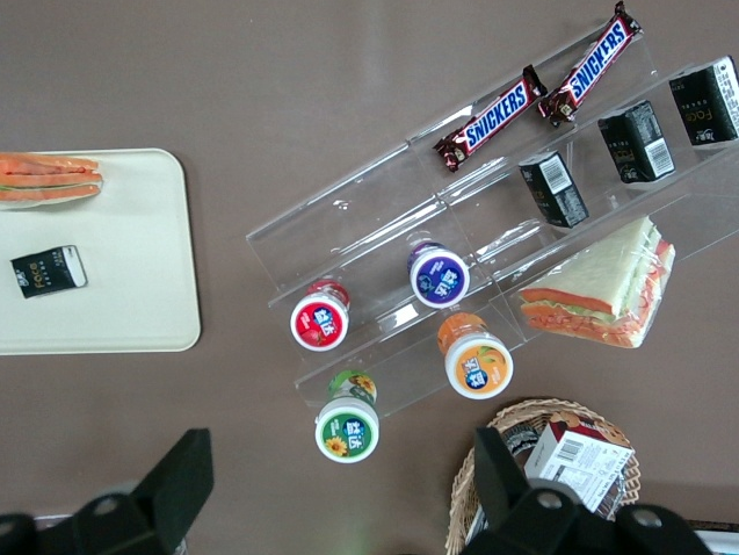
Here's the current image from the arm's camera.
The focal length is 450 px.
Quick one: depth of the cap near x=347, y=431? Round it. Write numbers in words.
thirty-eight centimetres
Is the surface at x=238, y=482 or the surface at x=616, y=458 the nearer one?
the surface at x=616, y=458
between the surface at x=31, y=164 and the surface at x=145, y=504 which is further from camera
the surface at x=31, y=164
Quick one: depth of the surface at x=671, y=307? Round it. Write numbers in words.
fifty-nine centimetres
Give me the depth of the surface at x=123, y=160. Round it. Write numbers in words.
fifty-seven centimetres
